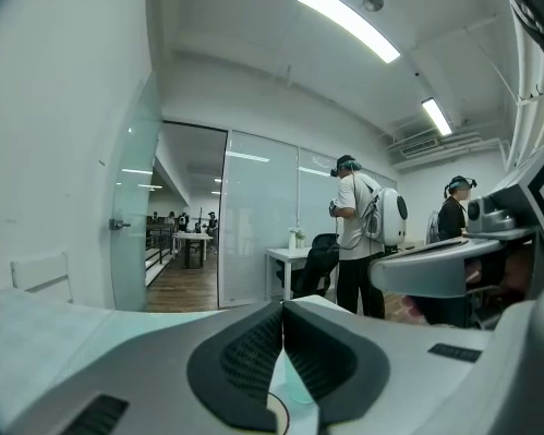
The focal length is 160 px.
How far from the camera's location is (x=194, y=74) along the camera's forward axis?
1835 mm

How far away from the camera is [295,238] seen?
2170mm

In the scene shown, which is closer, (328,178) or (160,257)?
(328,178)

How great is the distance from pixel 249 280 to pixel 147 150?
193.2 cm

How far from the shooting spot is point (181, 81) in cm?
176.8

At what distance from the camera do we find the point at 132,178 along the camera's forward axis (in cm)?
123.4

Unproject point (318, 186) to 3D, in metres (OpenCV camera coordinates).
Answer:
(0.768, -0.506, 2.618)

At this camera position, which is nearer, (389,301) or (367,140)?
(389,301)

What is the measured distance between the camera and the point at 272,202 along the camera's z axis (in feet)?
7.42

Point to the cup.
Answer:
(291,386)

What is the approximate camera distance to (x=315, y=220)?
8.350 ft

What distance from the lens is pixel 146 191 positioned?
5.202 ft

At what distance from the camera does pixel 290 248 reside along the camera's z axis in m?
2.09

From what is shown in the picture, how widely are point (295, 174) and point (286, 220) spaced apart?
28.50 inches

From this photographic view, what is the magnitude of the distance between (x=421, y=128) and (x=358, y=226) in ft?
12.62

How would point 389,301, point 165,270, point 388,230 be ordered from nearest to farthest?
point 388,230, point 389,301, point 165,270

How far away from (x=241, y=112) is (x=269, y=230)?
174.0 centimetres

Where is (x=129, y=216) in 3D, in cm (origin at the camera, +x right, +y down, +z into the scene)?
(-127.5, -0.9, 123.0)
